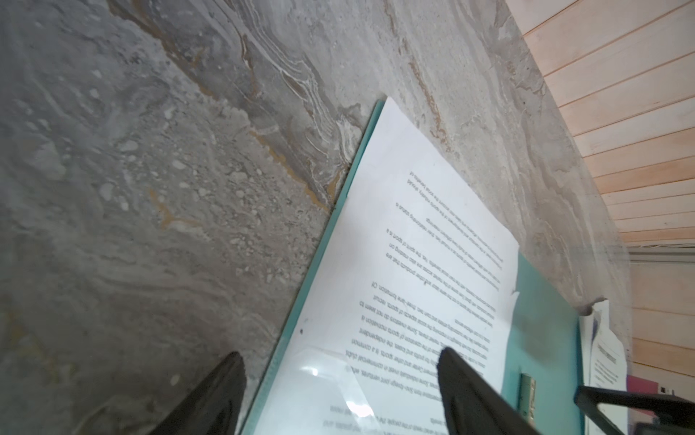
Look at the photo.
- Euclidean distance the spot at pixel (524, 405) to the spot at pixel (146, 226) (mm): 325
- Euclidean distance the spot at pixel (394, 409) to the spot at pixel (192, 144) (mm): 172
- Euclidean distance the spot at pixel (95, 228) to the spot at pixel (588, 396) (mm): 336
